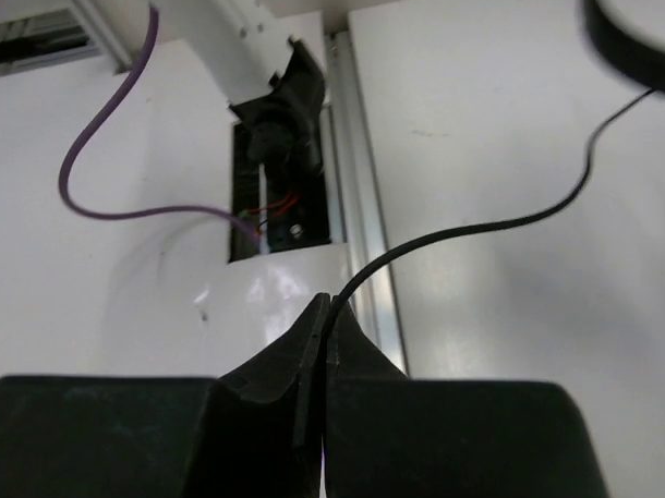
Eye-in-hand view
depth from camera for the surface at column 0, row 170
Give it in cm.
59.9cm
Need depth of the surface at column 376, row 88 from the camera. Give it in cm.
54.5cm
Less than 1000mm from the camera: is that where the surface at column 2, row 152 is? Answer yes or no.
Yes
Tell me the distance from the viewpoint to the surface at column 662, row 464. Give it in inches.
12.2in
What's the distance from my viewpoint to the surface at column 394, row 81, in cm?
54.5cm
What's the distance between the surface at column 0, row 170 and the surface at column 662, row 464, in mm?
809mm
